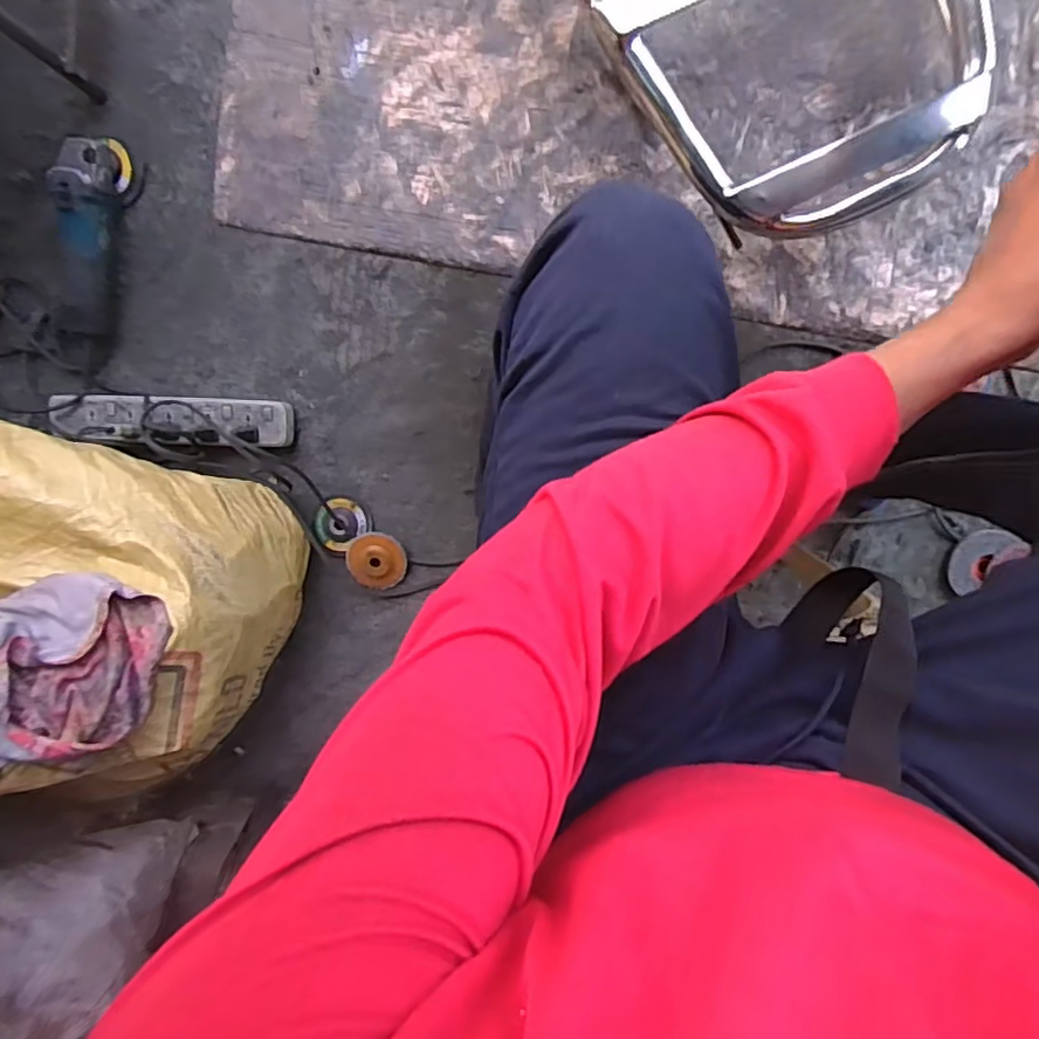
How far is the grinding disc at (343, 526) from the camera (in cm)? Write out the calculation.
Opposite edges: (318, 542), (361, 505)
Actual span ≈ 8.0 cm
Span in pixels = √((361 − 318)² + (542 − 505)²) = 57 px
Focal length ≈ 660 px
Distance from the camera = focal length × actual span ÷ span in pixels = 660 × 8.0 ÷ 57 = 92.6 cm
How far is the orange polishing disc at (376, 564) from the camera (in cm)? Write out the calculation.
Opposite edges: (345, 560), (408, 560)
Actual span ≈ 9.0 cm
Span in pixels = 408 − 345 = 63 px
Distance from the camera = focal length × actual span ÷ span in pixels = 660 × 9.0 ÷ 63 = 94.3 cm
